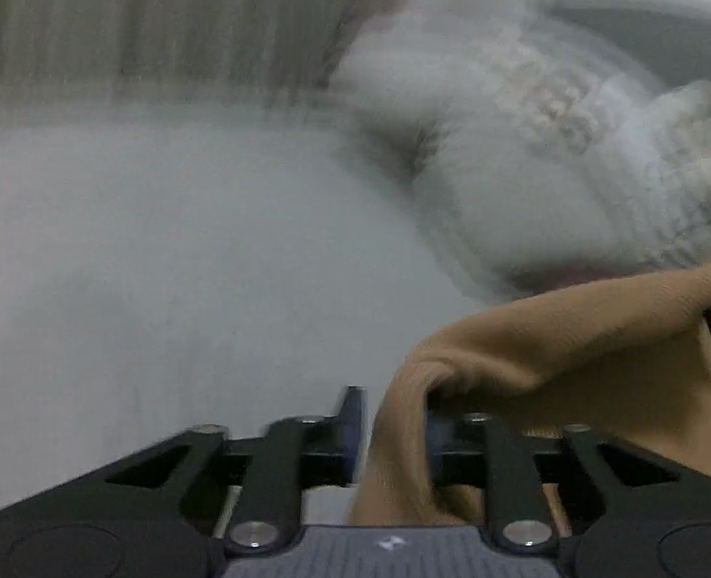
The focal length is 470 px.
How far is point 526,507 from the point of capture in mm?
64

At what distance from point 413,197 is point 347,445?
73.8 cm

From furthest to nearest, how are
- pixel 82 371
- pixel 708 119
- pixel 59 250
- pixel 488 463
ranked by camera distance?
pixel 708 119
pixel 59 250
pixel 82 371
pixel 488 463

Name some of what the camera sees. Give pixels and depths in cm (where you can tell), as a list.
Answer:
- pale grey bed (153, 243): 55.2 cm
- patterned cushion (559, 124): 62.0 cm
- tan knit garment (578, 349)

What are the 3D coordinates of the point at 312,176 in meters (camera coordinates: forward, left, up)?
(0.784, 0.075, 0.192)

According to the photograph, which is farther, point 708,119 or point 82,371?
point 708,119

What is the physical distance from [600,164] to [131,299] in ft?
2.099

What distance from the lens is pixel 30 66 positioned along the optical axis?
1606mm

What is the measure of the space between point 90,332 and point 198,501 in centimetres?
42.6

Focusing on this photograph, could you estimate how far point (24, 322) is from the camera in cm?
40.6

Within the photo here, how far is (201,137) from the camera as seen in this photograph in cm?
81.5

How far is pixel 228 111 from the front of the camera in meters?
0.950

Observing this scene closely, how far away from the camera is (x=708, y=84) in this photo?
80.2 centimetres

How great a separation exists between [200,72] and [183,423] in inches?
79.35

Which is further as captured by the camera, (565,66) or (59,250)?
(565,66)

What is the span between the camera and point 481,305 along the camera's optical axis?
0.610 metres

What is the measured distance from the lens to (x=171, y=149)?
2.480 feet

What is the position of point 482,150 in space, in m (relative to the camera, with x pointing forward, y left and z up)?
(0.671, -0.190, 0.210)
